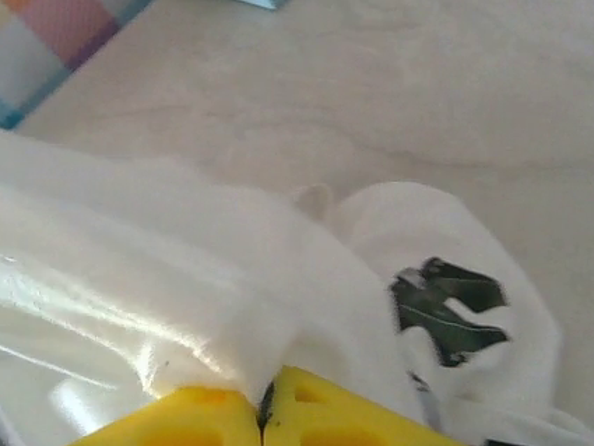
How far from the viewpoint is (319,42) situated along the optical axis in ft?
1.604

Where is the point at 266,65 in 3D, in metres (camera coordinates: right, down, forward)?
(-0.029, -0.147, 0.502)

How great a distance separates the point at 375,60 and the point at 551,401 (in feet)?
0.928

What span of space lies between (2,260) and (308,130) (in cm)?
36.4

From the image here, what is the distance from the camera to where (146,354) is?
0.085 meters

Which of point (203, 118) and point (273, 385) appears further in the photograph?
point (203, 118)

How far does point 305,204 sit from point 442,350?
16.2 centimetres

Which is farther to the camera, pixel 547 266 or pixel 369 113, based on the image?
pixel 369 113

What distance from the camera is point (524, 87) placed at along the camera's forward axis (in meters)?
0.389

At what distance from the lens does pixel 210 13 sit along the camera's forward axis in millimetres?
576

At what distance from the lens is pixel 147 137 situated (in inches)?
20.38

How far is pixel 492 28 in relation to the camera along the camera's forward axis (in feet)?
1.389

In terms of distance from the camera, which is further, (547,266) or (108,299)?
(547,266)

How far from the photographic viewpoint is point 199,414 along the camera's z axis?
75 mm

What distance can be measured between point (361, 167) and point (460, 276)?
5.11 inches

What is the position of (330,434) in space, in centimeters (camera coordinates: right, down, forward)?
(0.4, 2.7, 7.3)

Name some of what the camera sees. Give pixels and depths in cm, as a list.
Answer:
- small dark tag (446, 313): 29.1 cm

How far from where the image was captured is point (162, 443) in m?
0.072
